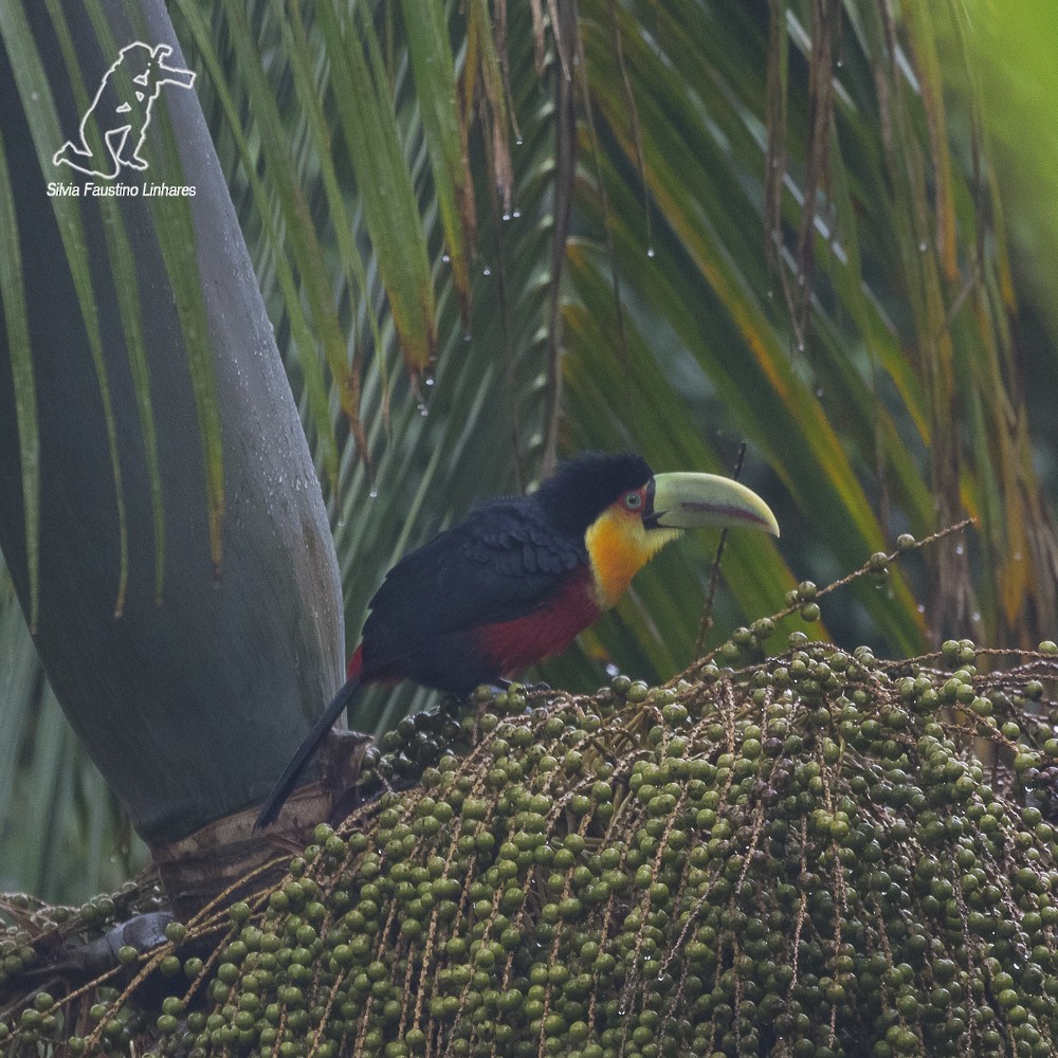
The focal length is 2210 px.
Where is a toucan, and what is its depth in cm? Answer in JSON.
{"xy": [523, 580], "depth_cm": 152.8}
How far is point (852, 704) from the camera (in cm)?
105.3
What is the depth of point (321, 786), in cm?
119.3
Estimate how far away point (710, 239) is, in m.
1.482
